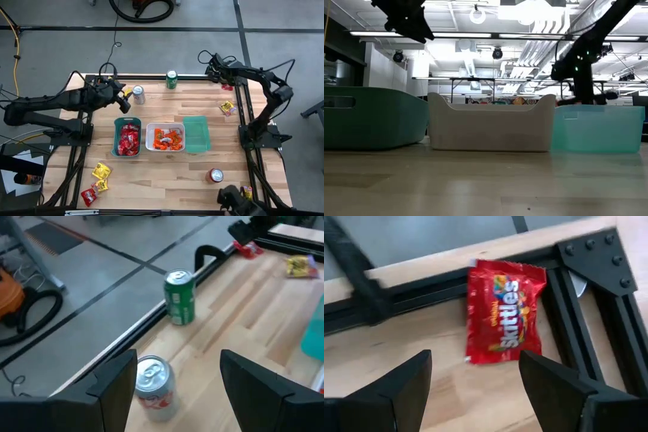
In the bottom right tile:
my fingertips and the red candy packet at [505, 312]: how far apart?
55 mm
